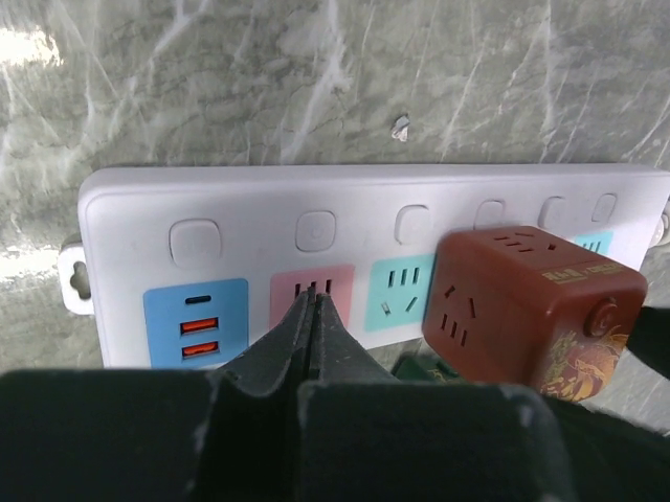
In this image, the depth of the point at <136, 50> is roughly 12.8 centimeters.
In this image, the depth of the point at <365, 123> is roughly 17.2 centimeters.
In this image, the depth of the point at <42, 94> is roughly 12.3 centimeters.
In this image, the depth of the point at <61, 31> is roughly 11.9 centimeters.
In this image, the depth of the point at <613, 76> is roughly 22.6 centimeters.
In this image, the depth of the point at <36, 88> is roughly 12.2 centimeters.
